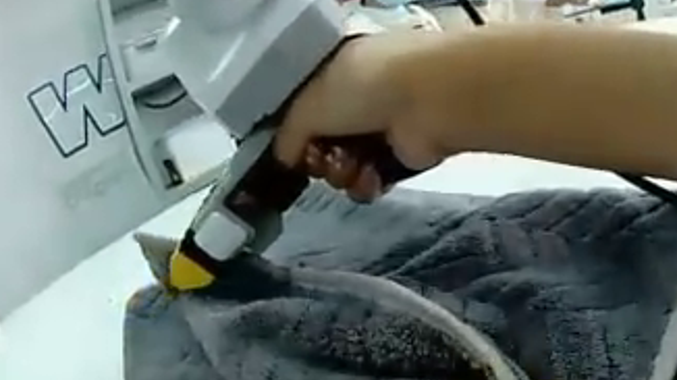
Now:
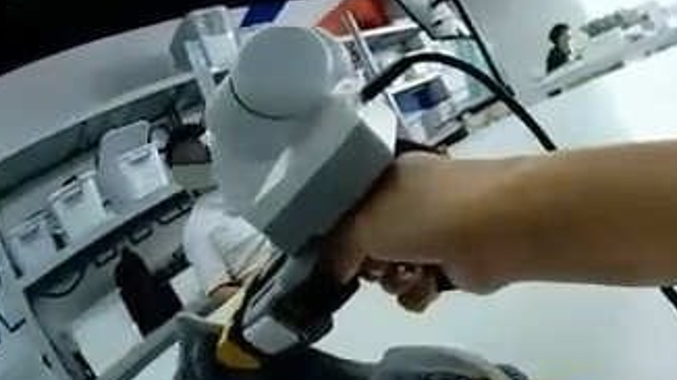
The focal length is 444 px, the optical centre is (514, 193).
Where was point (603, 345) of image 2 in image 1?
hidden
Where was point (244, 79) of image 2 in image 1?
moved
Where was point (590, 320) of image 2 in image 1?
hidden
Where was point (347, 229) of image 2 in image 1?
moved
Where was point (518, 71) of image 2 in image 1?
out of view
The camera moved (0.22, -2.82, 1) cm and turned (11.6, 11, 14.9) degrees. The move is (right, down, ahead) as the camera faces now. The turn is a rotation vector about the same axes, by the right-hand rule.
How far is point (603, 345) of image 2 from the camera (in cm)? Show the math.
Match in image 1: hidden, so can't triangulate
Depth by eye ≈ 20.9 cm
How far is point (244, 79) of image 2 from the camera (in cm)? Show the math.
Match in image 1: it moved, so can't triangulate
Depth by eye ≈ 16.1 cm
